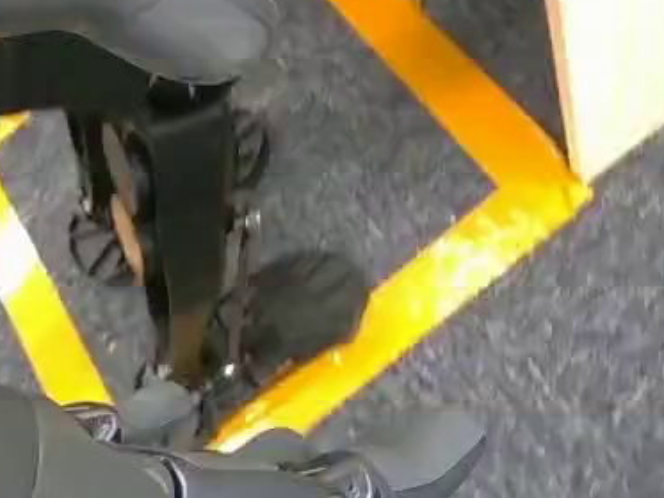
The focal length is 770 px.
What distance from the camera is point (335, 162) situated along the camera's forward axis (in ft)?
2.35

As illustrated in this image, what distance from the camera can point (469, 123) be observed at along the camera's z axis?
0.69 metres

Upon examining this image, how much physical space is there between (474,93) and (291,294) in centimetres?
24.4

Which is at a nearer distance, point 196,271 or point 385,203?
point 196,271

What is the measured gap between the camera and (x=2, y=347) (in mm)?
765

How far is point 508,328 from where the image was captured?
0.61 meters

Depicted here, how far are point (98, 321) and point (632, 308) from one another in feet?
1.57

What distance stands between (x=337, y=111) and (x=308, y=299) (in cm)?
19.2

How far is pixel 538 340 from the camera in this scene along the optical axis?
60.5cm

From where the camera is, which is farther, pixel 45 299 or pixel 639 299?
pixel 45 299

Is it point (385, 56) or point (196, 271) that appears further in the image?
point (385, 56)

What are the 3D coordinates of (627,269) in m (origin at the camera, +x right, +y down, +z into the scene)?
(0.222, 0.015, 0.599)

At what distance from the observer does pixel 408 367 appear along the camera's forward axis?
24.83 inches

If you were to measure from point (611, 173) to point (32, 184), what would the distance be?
1.925 ft

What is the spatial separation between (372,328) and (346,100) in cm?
22.6

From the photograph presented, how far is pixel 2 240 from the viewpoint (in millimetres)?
811

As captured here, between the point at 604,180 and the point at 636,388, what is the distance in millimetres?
165

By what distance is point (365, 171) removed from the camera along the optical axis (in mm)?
704

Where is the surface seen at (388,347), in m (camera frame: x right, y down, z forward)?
(0.045, 0.081, 0.640)

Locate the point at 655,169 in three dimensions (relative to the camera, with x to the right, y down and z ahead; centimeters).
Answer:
(25.0, -6.2, 61.5)

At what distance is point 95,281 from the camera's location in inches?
29.92
